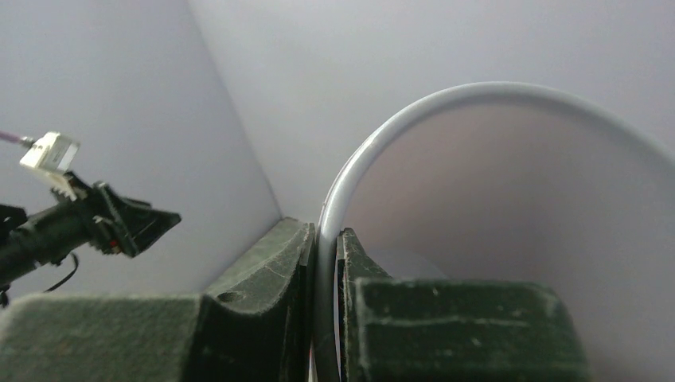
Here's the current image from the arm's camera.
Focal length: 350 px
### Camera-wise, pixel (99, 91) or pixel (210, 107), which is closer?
Pixel (99, 91)

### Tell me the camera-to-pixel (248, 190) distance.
43.0 in

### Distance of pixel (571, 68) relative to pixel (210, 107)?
32.5 in

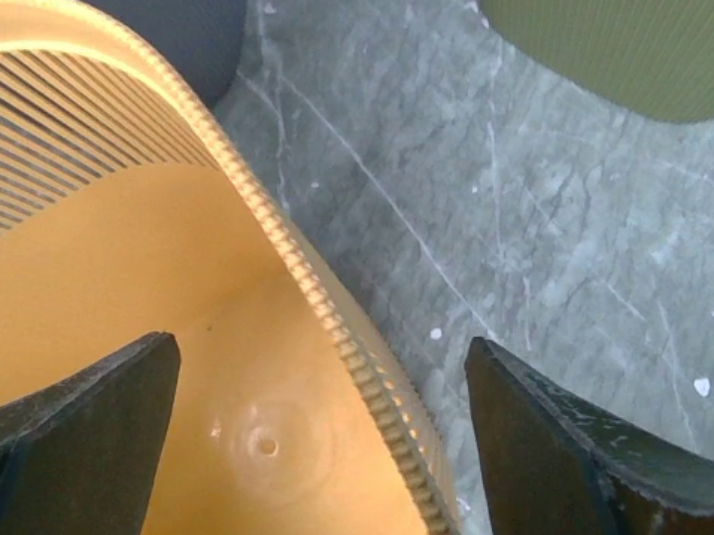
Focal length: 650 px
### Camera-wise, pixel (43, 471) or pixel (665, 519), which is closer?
Pixel (665, 519)

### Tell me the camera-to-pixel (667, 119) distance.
16.0 in

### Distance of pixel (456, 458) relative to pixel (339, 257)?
5.9 in

